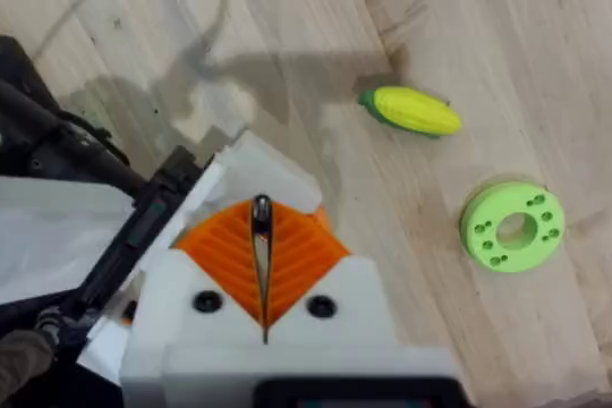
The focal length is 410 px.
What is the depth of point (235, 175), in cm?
20.7
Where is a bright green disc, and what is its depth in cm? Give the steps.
Position in the image: (512, 251)
Opposite edges: (477, 261), (546, 192)
Size in pixels = √((546 - 477)² + (261 - 192)²) = 98 px
Real size ≈ 8.7 cm
Distance = focal length × real size / size in pixels = 410 × 8.7 / 98 = 36.4 cm
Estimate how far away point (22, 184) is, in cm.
16.1
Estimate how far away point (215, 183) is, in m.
0.201
